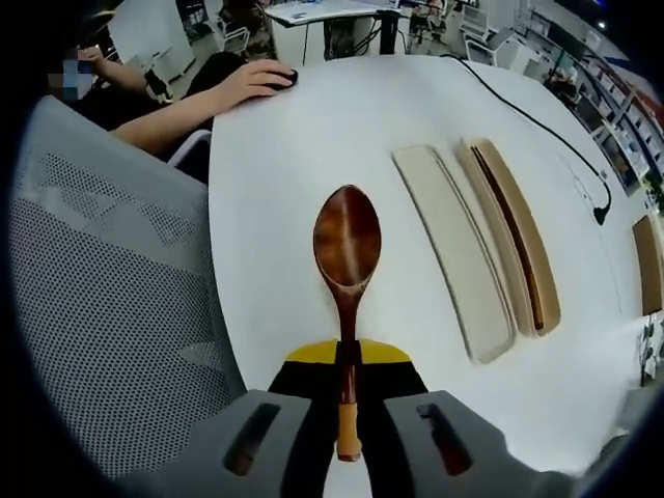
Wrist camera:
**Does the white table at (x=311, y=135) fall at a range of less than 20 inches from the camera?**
Yes.

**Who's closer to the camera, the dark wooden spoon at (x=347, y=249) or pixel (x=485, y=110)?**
Going with the dark wooden spoon at (x=347, y=249).

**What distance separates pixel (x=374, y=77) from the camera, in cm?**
Close to 31.3 centimetres.

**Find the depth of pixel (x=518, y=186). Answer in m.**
0.186 metres from the camera.

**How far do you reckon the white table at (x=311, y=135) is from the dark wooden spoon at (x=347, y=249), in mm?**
Somewhere around 186 millimetres.

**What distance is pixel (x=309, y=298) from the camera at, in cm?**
Around 17.5 centimetres.

